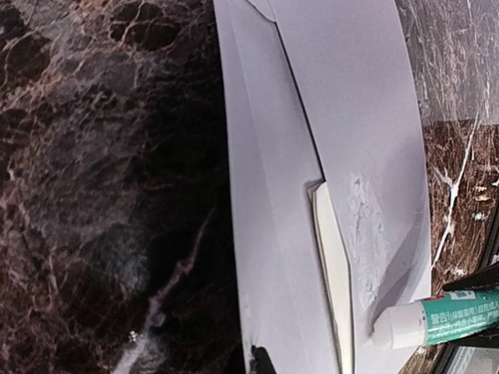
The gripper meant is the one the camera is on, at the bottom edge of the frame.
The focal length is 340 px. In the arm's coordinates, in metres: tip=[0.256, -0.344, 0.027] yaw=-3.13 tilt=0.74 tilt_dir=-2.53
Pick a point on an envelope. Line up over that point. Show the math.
Envelope: at (328, 171)
Spot straight below the gripper: (225, 345)
Gap right in the picture: about 0.047 m
Gap up in the picture: about 0.055 m
Picture right, in the arm's axes = (cos(yaw), sin(yaw)) = (cos(-3.13), sin(-3.13)) = (-1.000, -0.012)
Picture up, in the arm's axes = (-sin(yaw), cos(yaw)) = (0.012, -1.000)
Move = gap right * picture right + gap up * picture up = 0.047 * (-1.000, -0.012) + 0.055 * (0.012, -1.000) = (-0.046, -0.056) m
Target = tip + move = (0.256, -0.344) + (-0.046, -0.056) = (0.210, -0.400) m
Distance to move = sqrt((-0.046)^2 + (-0.056)^2) = 0.072 m
Lined up before the move (within 0.02 m)? 0.072 >= 0.02, so no
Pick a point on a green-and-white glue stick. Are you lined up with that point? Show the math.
Green-and-white glue stick: at (454, 315)
Spot straight below the gripper: (225, 345)
Gap right in the picture: about 0.092 m
Gap up in the picture: about -0.009 m (measured in the arm's xy plane; from this camera angle, the point appears above the landing spot)
Picture right, in the arm's axes = (cos(yaw), sin(yaw)) = (cos(-3.13), sin(-3.13)) = (-1.000, -0.012)
Picture up, in the arm's axes = (-sin(yaw), cos(yaw)) = (0.012, -1.000)
Move = gap right * picture right + gap up * picture up = 0.092 * (-1.000, -0.012) + (-0.009) * (0.012, -1.000) = (-0.092, 0.008) m
Target = tip + move = (0.256, -0.344) + (-0.092, 0.008) = (0.164, -0.336) m
Distance to move = sqrt((-0.092)^2 + 0.008^2) = 0.092 m
Lined up (within 0.02 m)? 0.092 >= 0.02, so no
